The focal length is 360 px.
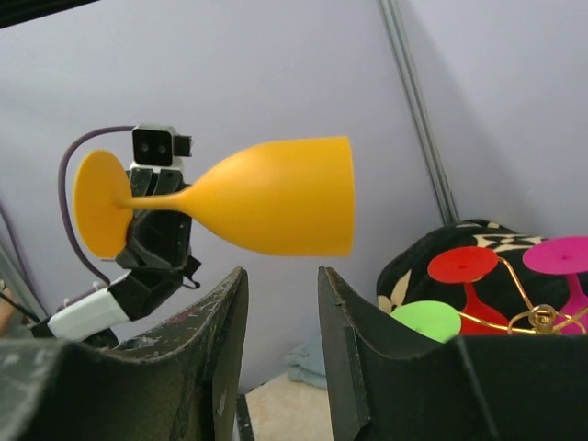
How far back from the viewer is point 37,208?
30.10 inches

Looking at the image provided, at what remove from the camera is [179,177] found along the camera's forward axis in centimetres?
36.8

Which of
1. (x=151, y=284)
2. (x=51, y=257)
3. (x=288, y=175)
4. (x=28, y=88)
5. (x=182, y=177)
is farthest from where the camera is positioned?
(x=51, y=257)

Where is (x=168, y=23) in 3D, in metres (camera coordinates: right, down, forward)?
(-0.269, -0.430, 0.765)

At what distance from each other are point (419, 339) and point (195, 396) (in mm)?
45

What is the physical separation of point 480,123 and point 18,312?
1085mm

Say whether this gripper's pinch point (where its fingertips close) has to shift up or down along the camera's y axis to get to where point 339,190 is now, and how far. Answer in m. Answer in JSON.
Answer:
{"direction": "up", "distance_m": 0.039}

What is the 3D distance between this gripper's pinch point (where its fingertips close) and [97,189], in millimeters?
160

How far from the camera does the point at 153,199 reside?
254 mm

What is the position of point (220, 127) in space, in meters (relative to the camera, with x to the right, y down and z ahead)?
(-0.168, -0.222, 0.828)

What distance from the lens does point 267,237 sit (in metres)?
0.23

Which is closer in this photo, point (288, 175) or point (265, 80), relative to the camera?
point (288, 175)

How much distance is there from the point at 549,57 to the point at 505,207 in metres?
0.34

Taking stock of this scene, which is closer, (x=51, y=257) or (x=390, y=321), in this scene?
(x=390, y=321)

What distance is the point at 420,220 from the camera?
100.0cm

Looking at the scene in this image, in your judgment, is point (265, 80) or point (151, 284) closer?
point (151, 284)

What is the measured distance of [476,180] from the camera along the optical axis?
0.87 m

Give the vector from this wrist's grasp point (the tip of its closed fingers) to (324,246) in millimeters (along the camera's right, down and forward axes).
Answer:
(23, -6, 77)

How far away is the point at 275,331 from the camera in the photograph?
95.0 centimetres

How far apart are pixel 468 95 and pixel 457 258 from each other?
512 millimetres

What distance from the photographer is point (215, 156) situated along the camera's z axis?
2.742 feet

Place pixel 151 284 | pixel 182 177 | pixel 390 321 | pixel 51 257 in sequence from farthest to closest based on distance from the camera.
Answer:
pixel 51 257, pixel 151 284, pixel 182 177, pixel 390 321

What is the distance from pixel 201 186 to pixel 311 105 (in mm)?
695

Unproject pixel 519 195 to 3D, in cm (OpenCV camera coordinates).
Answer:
(48.7, -6.1, 77.0)

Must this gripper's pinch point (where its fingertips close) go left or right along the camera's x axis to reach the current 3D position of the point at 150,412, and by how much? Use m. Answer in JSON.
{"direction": "left", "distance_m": 0.017}

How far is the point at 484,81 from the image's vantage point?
723mm

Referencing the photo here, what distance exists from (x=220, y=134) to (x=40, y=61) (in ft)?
1.25
